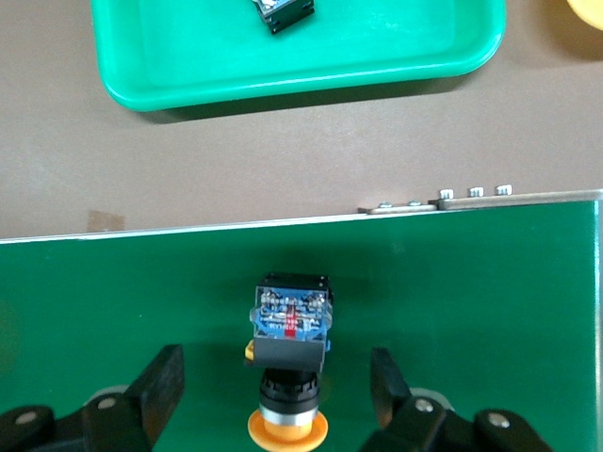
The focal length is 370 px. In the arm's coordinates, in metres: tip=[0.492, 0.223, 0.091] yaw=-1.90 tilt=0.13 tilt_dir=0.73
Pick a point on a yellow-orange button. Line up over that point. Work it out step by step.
Yellow-orange button: at (288, 435)
Spot straight below the gripper: (279, 360)
Offset right in the picture: about 0.005 m
Offset up in the picture: about -0.027 m
Picture right, in the arm's axes = (cos(yaw), sin(yaw)) = (cos(-1.90), sin(-1.90)) = (-0.323, -0.946)
Picture up, in the arm's axes = (-sin(yaw), cos(yaw)) = (0.946, -0.323)
Move = offset right * picture right + offset up * picture up = 0.005 * (-0.323, -0.946) + (-0.027) * (0.946, -0.323) = (-0.027, 0.004) m
Target = tip + move = (0.492, 0.223) + (-0.027, 0.004) = (0.465, 0.227) m
Distance to move = sqrt((-0.027)^2 + 0.004^2) = 0.027 m
Lined up before moving (within 0.02 m)? 0.027 >= 0.02, so no
